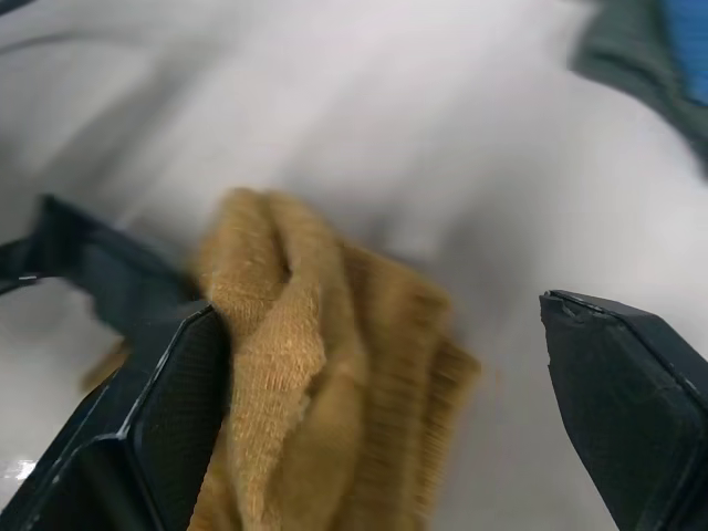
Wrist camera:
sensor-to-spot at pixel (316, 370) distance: 3.4 in.
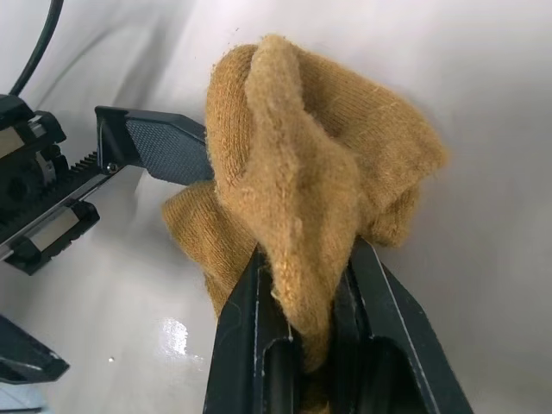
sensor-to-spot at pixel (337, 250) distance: 2.4 in.
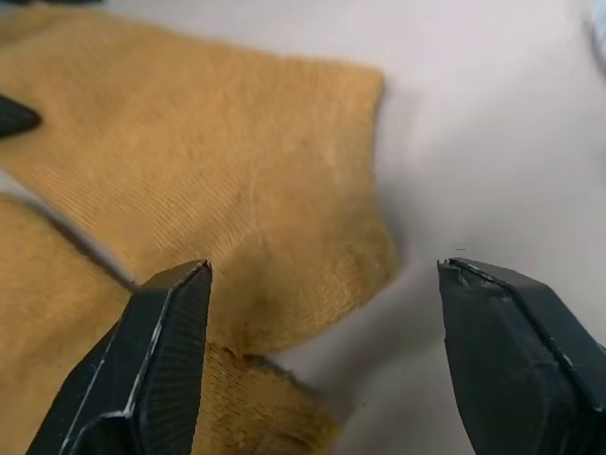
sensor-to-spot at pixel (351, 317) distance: 4.5 in.
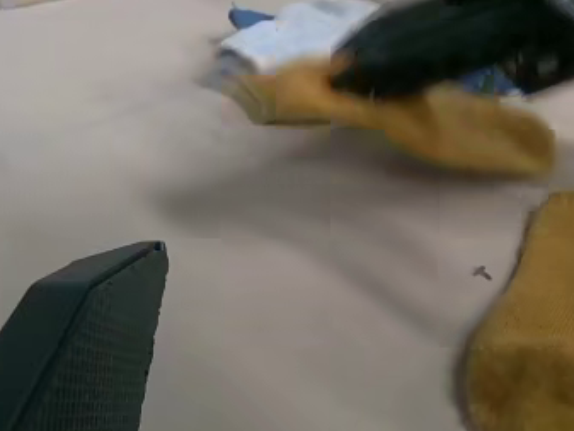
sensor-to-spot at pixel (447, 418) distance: 7.5 in.
